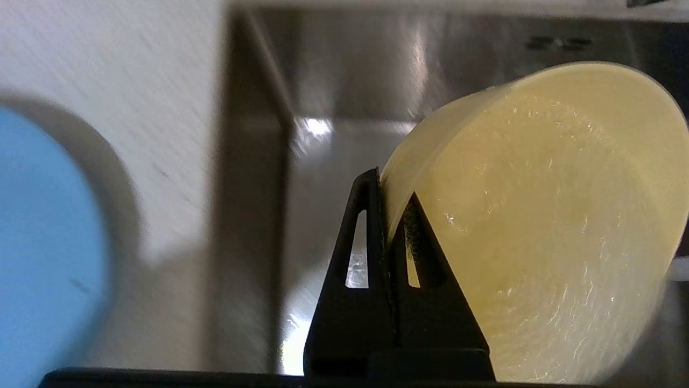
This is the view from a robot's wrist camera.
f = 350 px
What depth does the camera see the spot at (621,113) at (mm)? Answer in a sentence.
The estimated depth of the spot at (621,113) from the camera is 143 millimetres.
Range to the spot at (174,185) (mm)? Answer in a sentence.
From where the picture was taken, the spot at (174,185) is about 222 millimetres away.
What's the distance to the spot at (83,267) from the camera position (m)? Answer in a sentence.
Relative to the camera, the spot at (83,267) sits at a depth of 0.198 metres.
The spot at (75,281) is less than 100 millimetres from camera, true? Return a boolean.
False
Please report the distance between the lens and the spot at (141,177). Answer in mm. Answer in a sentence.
The z-distance from the camera to the spot at (141,177) is 220 millimetres.
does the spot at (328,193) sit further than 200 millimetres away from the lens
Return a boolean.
True
